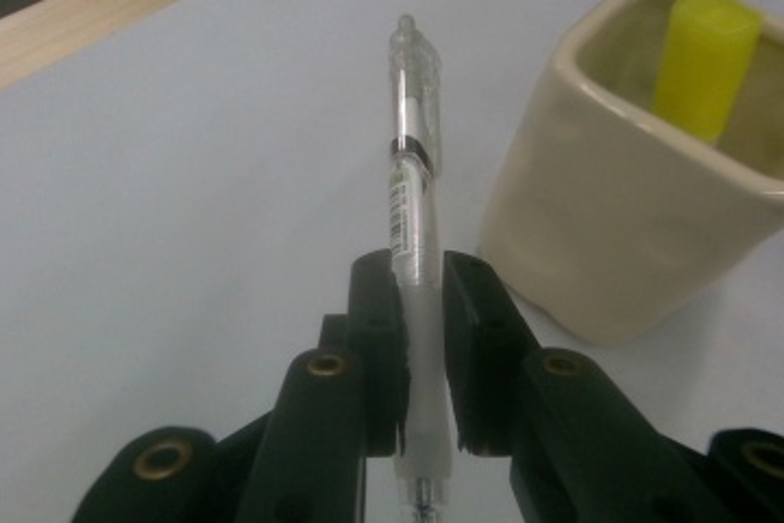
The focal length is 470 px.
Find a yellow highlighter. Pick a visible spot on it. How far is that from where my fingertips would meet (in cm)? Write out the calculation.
Where the fingertips would meet: pixel (412, 293), depth ~ 11.4 cm
Yellow highlighter: pixel (706, 57), depth ~ 13.8 cm
Forward = object depth - fingertip depth = 13.8 - 11.4 = 2.4 cm
Right of the fingertips ~ 8.9 cm
Down from the fingertips ~ -6.8 cm
Total distance = sqrt(forward**2 + right**2 + down**2) = sqrt(2.4**2 + 8.9**2 + (-6.8)**2) = 11.5 cm
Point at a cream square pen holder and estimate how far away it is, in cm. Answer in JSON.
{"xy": [632, 208], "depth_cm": 14.0}
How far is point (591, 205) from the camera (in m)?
0.150
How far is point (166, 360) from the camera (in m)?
0.192
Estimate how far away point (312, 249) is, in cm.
22.3
